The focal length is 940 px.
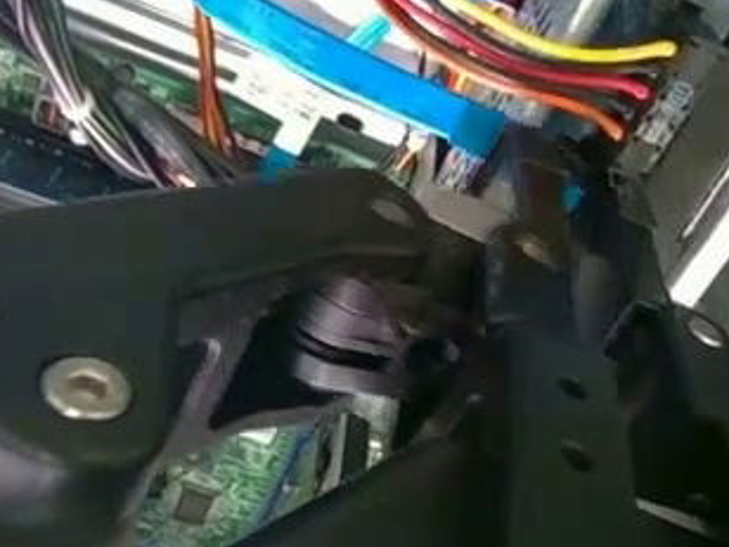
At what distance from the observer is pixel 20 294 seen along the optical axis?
0.256ft

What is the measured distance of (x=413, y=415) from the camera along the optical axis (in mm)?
112

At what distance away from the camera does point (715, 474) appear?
93 mm

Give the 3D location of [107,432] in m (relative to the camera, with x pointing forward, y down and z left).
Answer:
(0.070, 0.011, 0.018)

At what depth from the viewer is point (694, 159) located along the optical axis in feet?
0.49

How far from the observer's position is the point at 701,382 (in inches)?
4.33

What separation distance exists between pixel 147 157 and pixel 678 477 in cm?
18.6

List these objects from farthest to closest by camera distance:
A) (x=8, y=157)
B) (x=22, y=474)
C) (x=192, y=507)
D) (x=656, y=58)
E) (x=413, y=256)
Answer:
(x=192, y=507) > (x=8, y=157) > (x=656, y=58) > (x=413, y=256) > (x=22, y=474)

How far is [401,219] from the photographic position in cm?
11.1

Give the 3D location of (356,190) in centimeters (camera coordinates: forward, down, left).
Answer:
(11.1, -1.0, 0.1)

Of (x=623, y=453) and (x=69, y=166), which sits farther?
(x=69, y=166)

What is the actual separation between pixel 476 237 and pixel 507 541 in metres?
0.06

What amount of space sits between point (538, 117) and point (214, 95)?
131 mm

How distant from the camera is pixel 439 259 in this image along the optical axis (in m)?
0.11

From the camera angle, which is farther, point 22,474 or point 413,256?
point 413,256

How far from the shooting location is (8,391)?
7.0cm

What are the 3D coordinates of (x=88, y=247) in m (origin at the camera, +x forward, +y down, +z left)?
(0.086, -0.002, 0.024)

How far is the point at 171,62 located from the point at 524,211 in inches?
8.04

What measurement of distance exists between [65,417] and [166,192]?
3.1 cm

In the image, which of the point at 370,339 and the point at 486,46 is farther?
the point at 486,46

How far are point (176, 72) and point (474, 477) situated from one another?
24.8 cm

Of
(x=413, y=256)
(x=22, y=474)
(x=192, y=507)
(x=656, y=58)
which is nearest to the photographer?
(x=22, y=474)

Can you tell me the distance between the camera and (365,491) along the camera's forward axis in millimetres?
79
